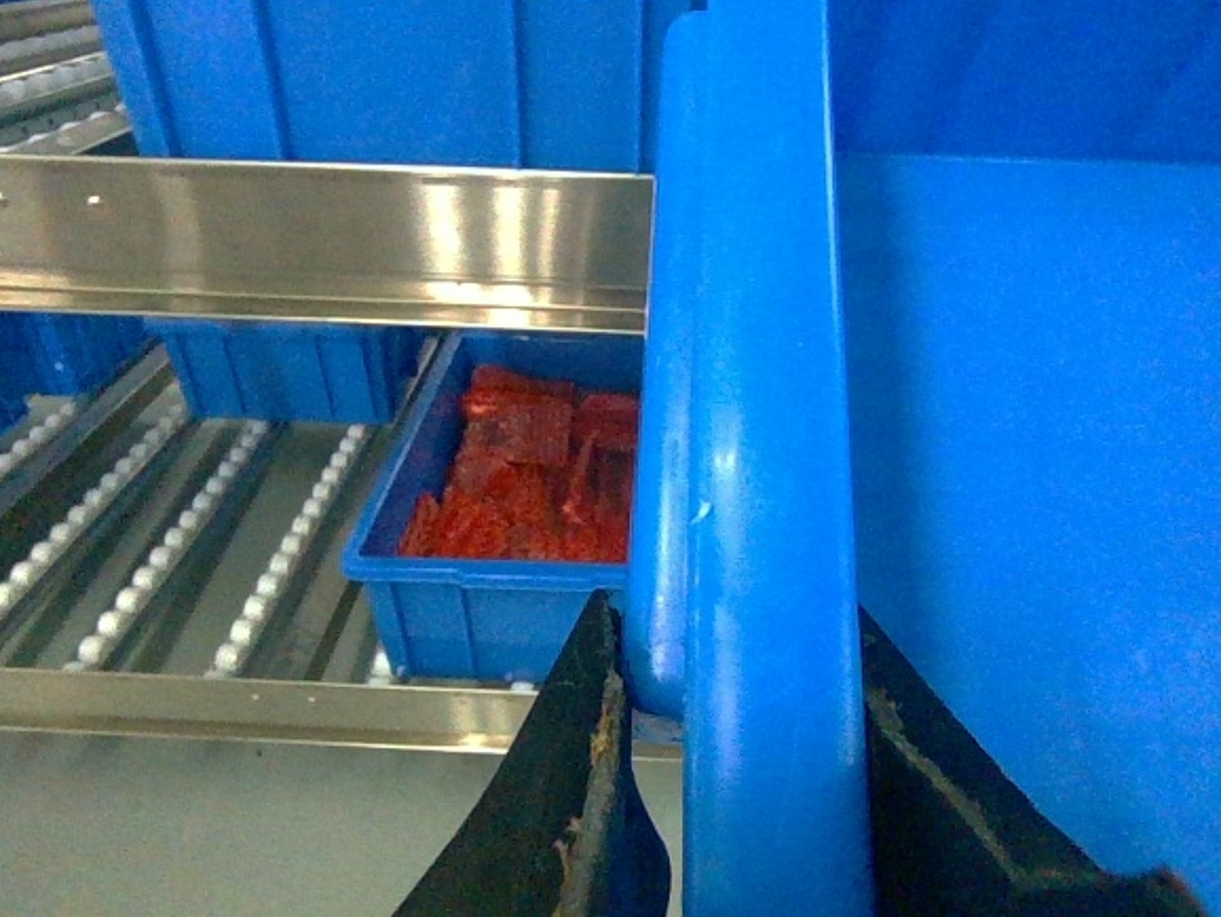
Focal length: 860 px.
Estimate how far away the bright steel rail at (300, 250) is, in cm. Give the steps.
True size ~ 9.2 cm
Endpoints: (298, 321), (304, 162)
Size in pixels = sqrt((304 - 298)**2 + (321 - 162)**2) = 159 px
Depth = focal length * true size / size in pixels = 860 * 9.2 / 159 = 49.8 cm
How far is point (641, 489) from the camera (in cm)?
8.9
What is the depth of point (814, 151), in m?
0.09
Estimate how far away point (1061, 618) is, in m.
0.24
